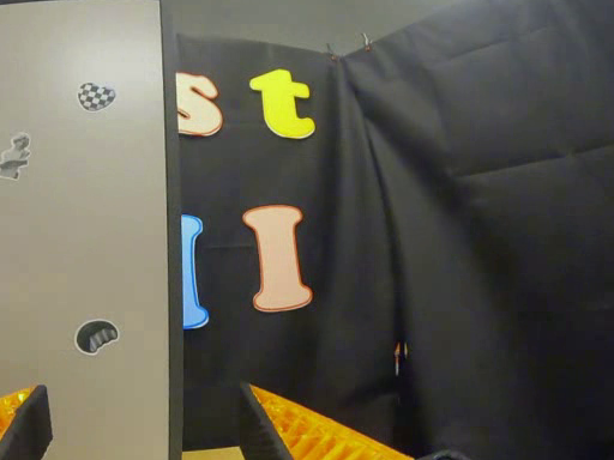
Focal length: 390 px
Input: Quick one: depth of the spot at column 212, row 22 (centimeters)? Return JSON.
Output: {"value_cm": 217.9}
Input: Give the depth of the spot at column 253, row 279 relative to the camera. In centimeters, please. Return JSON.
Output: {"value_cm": 103.0}
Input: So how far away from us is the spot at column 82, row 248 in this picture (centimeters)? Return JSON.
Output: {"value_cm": 34.3}
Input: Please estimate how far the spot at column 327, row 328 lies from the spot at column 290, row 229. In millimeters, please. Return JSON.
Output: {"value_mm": 322}
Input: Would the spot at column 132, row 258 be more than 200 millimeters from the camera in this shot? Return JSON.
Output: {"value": true}
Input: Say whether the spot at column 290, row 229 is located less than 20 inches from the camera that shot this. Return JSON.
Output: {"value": false}
